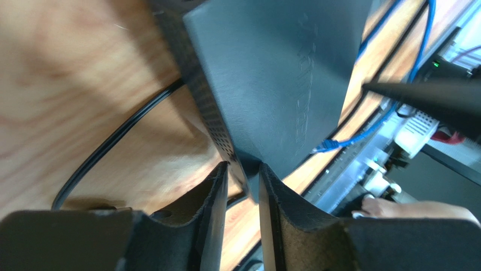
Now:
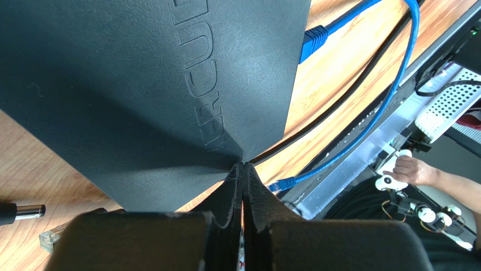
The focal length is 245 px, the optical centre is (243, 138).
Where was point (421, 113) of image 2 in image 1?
[399, 132]
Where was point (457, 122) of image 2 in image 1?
[431, 138]
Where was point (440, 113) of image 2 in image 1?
[416, 130]
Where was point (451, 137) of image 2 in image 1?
[427, 153]
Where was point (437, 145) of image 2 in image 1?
[414, 161]
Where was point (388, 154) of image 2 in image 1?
[374, 170]
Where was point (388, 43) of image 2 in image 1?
[376, 78]
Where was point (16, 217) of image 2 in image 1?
hidden
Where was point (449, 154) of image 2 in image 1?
[426, 169]
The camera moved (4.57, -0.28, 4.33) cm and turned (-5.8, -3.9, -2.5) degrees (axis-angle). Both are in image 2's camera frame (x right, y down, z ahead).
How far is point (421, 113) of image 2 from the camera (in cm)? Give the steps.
Match in image 1: (399, 132)
Lens distortion: small
Without the rotation = (399, 132) rotated by (5.8, 3.9, 2.5) degrees = (425, 114)
Parallax in x = 425 − 421 = 4 px, too small to triangulate
Depth ≈ 79.0 cm
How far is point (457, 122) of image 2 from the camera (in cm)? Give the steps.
Match in image 1: (431, 138)
Lens distortion: small
Without the rotation = (431, 138) rotated by (5.8, 3.9, 2.5) degrees = (460, 122)
Parallax in x = 460 − 457 = 3 px, too small to triangulate
Depth ≈ 72.1 cm
